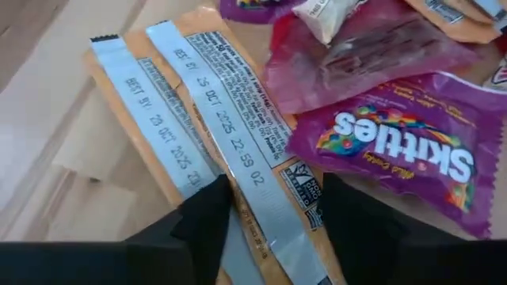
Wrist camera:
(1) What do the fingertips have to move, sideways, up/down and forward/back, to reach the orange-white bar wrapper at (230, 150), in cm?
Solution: 1.9 cm left, 1.6 cm up, 0.0 cm forward
